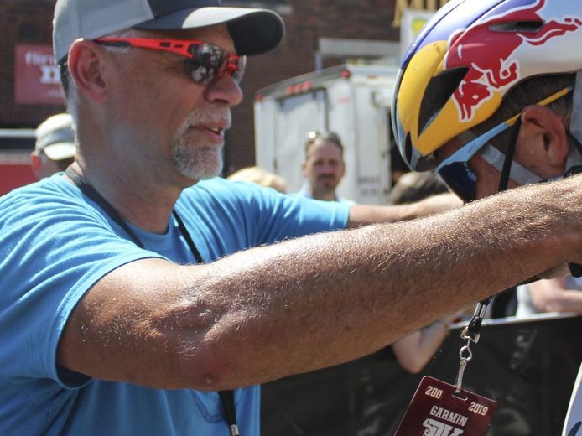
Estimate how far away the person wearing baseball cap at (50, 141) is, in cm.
503.9
